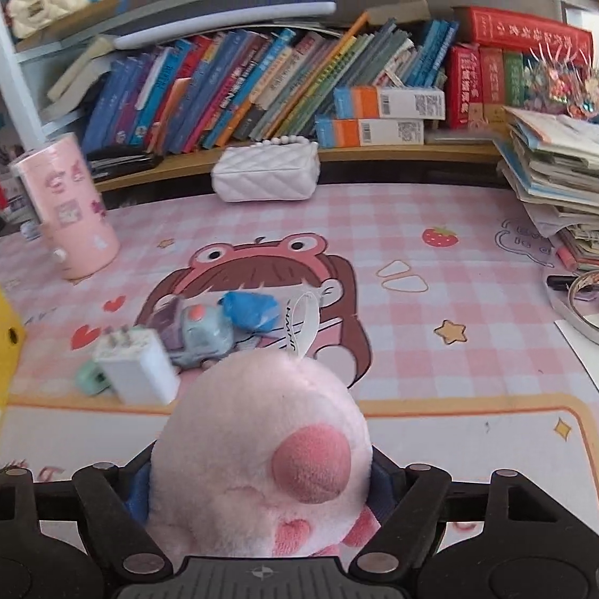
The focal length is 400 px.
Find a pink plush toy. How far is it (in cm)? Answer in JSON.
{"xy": [264, 447], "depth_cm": 9.2}
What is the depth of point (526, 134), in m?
0.26
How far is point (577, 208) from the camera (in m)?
0.26
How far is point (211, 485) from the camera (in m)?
0.09
